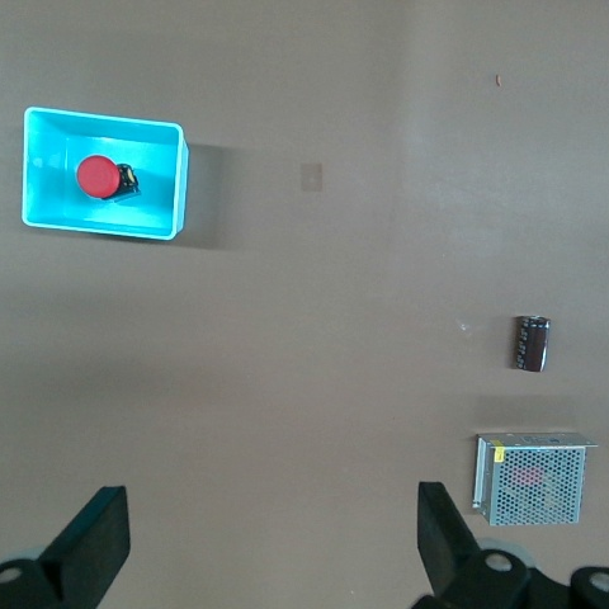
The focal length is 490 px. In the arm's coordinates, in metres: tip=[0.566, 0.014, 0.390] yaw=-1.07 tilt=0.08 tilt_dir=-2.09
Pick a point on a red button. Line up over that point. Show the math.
Red button: at (98, 174)
Spot straight below the gripper: (283, 309)
Error right in the image ≈ -0.165 m
Error up in the image ≈ 0.143 m
Image right, in the arm's axes = (cos(yaw), sin(yaw)) = (cos(-1.07), sin(-1.07)) = (0.480, -0.877)
Image up, in the arm's axes = (-sin(yaw), cos(yaw)) = (0.877, 0.480)
Move = error right × image right + error up × image up = -0.165 × (0.480, -0.877) + 0.143 × (0.877, 0.480) = (0.046, 0.213) m
New position = tip + move = (0.566, 0.014) + (0.046, 0.213) = (0.612, 0.227) m
Length of the move = √(0.046² + 0.213²) = 0.218 m
Lined up already (within 0.02 m)? 0.218 ≥ 0.02, so no
